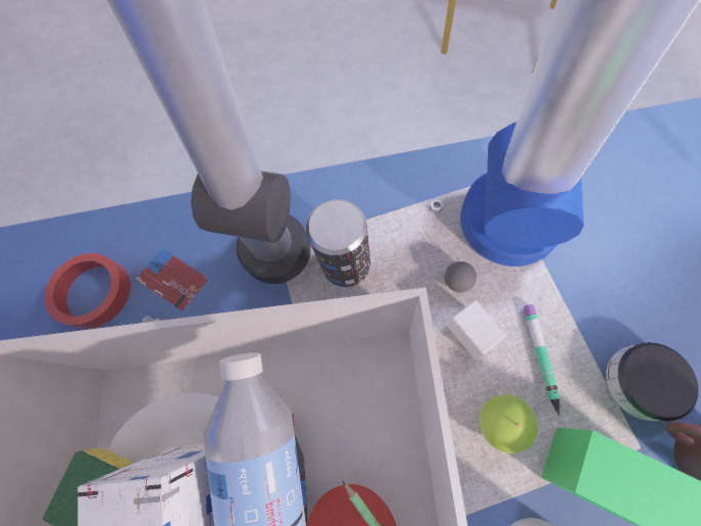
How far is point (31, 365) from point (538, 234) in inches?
21.67

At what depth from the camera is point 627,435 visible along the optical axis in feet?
1.437

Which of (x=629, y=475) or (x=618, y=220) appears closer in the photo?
(x=629, y=475)

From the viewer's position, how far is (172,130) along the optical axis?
163.2cm

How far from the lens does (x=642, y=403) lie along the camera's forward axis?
0.417 metres

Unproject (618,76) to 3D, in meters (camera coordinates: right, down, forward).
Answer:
(0.179, -0.124, 0.260)

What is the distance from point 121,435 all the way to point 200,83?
0.329m

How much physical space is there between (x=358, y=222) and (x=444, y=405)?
205 millimetres

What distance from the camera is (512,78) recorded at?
1.591m

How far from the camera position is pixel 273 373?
0.495 m

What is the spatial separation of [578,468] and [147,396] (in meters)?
0.484

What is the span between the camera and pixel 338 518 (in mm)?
395

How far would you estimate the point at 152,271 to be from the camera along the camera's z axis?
56.2 cm

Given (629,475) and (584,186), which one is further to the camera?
(584,186)

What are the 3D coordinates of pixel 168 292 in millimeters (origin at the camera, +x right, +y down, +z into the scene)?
(-244, 40, 548)

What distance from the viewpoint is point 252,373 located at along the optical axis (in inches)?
11.73

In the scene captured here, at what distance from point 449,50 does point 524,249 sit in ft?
4.847

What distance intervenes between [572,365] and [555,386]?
41mm

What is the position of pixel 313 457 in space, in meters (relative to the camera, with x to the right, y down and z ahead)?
(-0.042, 0.223, 0.457)

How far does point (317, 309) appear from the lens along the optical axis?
351 mm
